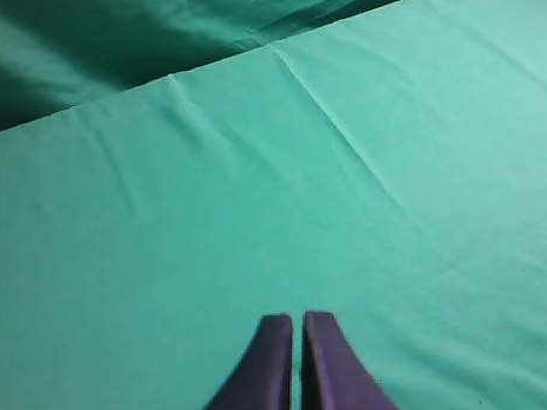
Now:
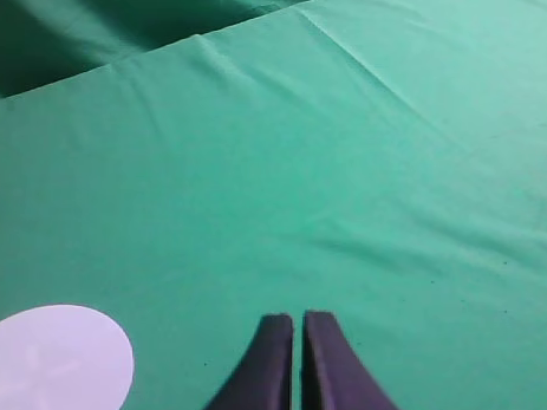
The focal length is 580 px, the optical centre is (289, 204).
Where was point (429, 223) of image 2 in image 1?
[407, 348]
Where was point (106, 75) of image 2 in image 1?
[71, 122]
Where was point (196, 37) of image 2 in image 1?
[168, 78]
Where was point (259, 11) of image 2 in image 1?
[236, 46]
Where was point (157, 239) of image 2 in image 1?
[129, 349]
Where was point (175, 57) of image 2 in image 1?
[145, 103]
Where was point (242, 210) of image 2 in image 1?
[218, 317]
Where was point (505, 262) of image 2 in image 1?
[479, 403]
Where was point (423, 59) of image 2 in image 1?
[404, 132]
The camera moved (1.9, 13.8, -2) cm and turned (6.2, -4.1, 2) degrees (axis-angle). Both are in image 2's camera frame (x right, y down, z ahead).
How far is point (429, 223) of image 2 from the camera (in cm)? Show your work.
Same point in image 1: (407, 348)
Lens distortion: small
Without the rotation = (407, 348) rotated by (-6.2, 4.1, -2) degrees = (462, 415)
Parallax in y = 415 - 223 = 192 px
Pixels from centre = 415 - 204 = 211 px
Depth = (focal length * move down - pixels from centre * move ahead) / parallax = (580 * 13.8 - 211 * (-2)) / 192 = (8004 - (-422)) / 192 = 8426 / 192 = 43.9 cm
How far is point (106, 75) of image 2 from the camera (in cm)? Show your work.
Same point in image 1: (71, 122)
Lens distortion: small
Without the rotation = (71, 122) rotated by (-6.2, 4.1, -2) degrees = (117, 193)
Parallax in y = 193 - 75 = 118 px
Pixels from centre = 193 - 204 = -11 px
Depth = (focal length * move down - pixels from centre * move ahead) / parallax = (580 * 13.8 - (-11) * (-2)) / 118 = (8004 - 22) / 118 = 7982 / 118 = 67.6 cm
